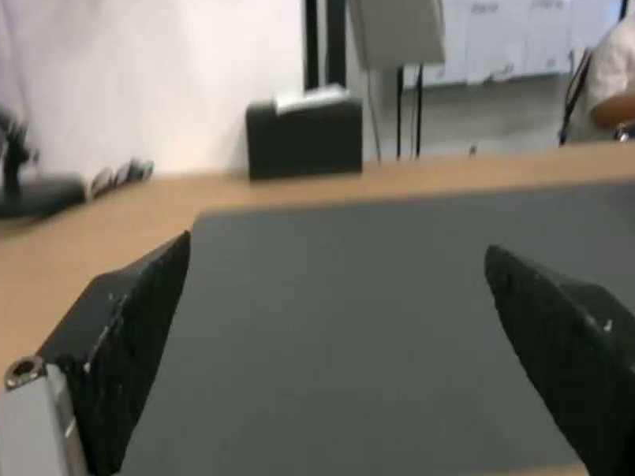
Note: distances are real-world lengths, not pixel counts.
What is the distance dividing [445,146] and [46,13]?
283.5 cm

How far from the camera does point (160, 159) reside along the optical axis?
2.484 ft

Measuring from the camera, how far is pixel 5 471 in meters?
0.058

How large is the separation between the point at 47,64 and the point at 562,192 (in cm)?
87.5

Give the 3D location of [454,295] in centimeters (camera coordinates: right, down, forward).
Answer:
(11.1, 3.5, 31.2)

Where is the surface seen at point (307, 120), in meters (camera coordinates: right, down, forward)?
(-0.018, -0.149, 0.658)

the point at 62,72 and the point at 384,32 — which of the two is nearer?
the point at 62,72

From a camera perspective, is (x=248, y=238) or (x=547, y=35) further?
(x=547, y=35)

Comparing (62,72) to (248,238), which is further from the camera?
(62,72)

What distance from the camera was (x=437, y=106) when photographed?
301.4 cm

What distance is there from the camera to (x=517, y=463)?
18.2cm

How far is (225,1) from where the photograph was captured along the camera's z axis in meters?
0.721

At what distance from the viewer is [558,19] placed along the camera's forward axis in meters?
2.862

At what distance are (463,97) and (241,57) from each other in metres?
2.663

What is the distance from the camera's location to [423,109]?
116.61 inches

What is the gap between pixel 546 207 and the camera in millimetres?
493

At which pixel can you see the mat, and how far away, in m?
(370, 327), 0.279 m

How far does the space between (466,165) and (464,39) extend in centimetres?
237.4
